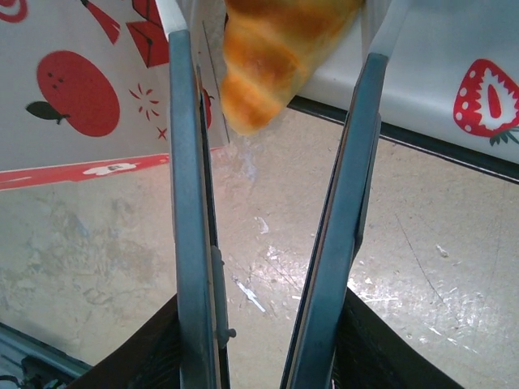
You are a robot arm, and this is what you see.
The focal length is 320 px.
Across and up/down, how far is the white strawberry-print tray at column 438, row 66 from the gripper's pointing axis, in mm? right: 92 mm, up: 55 mm
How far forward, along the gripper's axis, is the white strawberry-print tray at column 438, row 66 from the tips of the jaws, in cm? 11 cm
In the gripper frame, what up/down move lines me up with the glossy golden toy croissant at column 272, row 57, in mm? up: 60 mm
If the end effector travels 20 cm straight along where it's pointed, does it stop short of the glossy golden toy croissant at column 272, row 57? no
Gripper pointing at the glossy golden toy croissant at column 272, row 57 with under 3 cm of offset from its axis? no
